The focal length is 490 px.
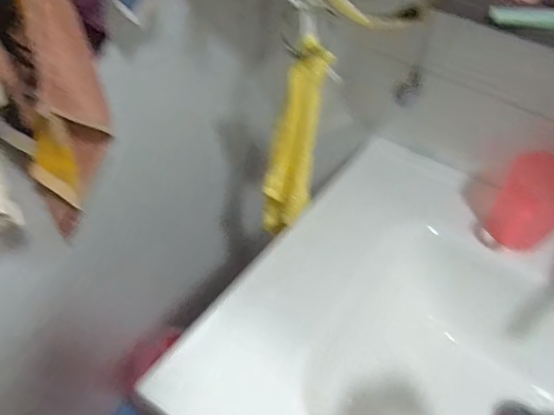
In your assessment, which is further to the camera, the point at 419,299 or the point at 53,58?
the point at 419,299

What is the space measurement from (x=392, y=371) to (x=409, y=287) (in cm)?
10.9

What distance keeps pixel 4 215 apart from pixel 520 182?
574 millimetres

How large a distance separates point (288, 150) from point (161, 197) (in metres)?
0.259

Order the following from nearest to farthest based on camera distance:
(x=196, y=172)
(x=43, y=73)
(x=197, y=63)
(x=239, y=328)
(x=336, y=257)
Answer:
(x=43, y=73), (x=239, y=328), (x=336, y=257), (x=197, y=63), (x=196, y=172)

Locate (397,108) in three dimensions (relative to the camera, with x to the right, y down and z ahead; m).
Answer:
(0.168, -0.138, 0.680)

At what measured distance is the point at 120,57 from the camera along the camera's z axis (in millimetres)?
565

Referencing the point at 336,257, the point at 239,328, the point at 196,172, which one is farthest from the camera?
the point at 196,172

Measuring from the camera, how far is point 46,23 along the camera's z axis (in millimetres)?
399

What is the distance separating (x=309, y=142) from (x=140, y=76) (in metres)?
0.220

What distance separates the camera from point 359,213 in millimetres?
634

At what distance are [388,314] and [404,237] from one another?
0.335 feet

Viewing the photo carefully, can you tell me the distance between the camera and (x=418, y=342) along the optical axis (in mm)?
622

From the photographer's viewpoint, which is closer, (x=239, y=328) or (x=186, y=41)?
(x=239, y=328)

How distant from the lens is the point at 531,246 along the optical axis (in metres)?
0.627

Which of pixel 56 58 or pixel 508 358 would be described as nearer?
pixel 56 58

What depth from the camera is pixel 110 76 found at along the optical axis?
568mm

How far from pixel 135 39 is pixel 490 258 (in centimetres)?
51.8

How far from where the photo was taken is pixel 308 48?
53.2 cm

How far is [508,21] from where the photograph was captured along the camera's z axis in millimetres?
442

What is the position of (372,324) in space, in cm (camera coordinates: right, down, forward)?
(12.0, 14.7, 60.8)

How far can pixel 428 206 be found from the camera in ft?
2.168

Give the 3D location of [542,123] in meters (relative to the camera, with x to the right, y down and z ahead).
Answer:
(0.349, -0.110, 0.637)
